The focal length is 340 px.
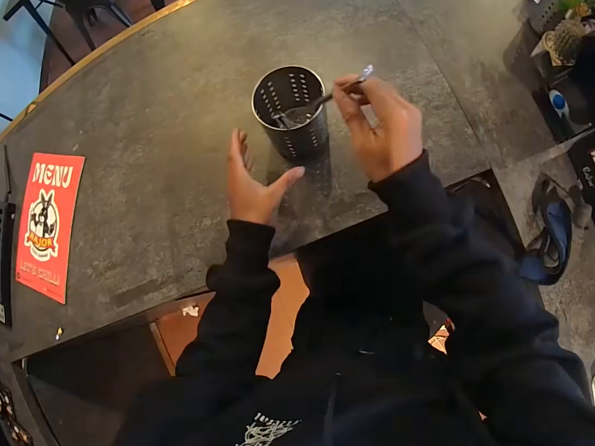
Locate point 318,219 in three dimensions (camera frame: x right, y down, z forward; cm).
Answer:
(3.1, -0.5, 50.3)

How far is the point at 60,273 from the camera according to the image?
1.827 ft

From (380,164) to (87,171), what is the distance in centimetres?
58.4

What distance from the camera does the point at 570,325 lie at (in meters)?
0.425

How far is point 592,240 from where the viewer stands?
42.2 centimetres

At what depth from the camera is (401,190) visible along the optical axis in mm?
304

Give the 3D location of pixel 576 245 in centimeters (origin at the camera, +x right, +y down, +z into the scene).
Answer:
(45.0, 4.1, 40.4)

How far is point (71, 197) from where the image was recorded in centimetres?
57.3

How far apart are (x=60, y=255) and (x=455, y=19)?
0.916 meters

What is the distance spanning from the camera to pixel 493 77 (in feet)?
1.584

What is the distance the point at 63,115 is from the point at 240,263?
57.7 centimetres

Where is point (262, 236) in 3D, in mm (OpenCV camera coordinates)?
(-44, 17, 419)

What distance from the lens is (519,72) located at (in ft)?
1.563

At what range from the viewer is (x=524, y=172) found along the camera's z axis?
1.513 ft

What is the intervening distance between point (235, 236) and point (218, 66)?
0.344 metres

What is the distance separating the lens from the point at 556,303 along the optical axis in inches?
17.07
